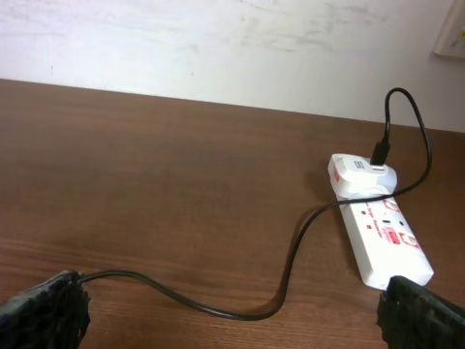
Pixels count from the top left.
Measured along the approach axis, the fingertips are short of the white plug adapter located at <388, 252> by 17.2 centimeters.
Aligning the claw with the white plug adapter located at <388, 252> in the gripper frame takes 14.6 centimeters right and 12.3 centimeters down.
